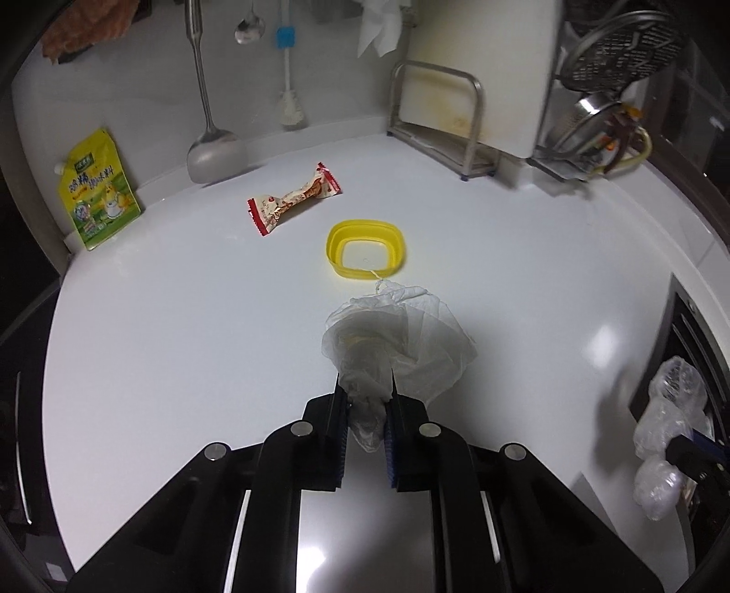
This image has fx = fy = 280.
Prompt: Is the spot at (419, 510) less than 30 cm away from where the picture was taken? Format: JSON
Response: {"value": true}

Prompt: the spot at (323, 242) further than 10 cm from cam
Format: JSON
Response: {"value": true}

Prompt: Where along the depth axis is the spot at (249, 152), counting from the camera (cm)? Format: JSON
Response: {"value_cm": 39.6}

